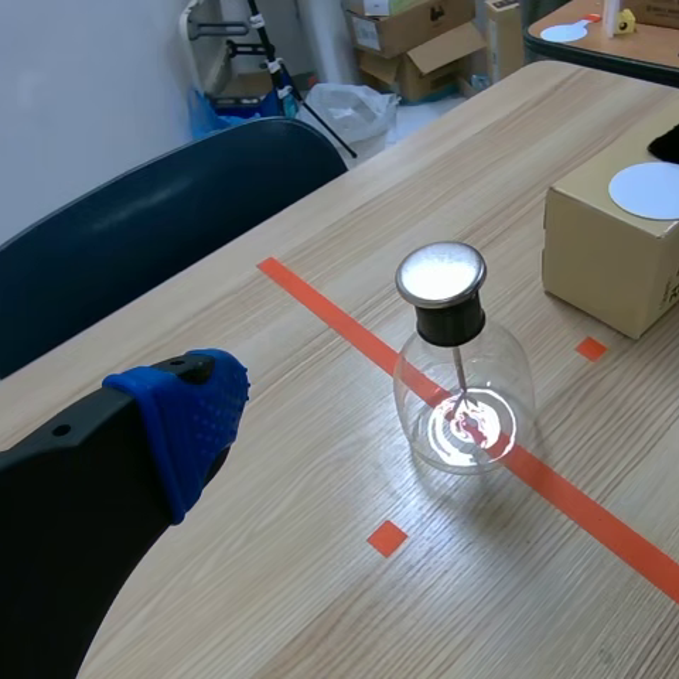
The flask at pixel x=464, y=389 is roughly 8.2 centimetres across.
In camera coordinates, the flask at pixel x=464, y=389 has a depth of 33.7 centimetres.
